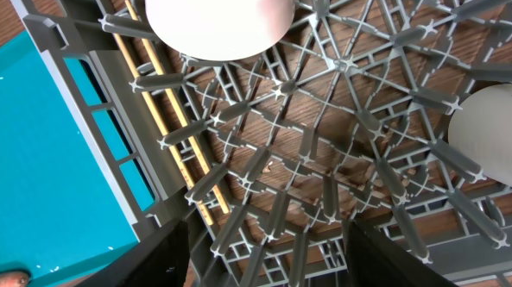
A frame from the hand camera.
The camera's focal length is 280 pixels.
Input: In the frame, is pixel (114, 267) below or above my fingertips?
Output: below
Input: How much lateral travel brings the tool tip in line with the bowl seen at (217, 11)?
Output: left 31 millimeters
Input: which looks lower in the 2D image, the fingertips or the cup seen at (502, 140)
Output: the fingertips
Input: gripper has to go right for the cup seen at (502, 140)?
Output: yes
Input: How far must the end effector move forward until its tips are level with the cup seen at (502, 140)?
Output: approx. 91 millimeters
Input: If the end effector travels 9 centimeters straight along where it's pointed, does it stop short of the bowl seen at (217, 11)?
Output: yes
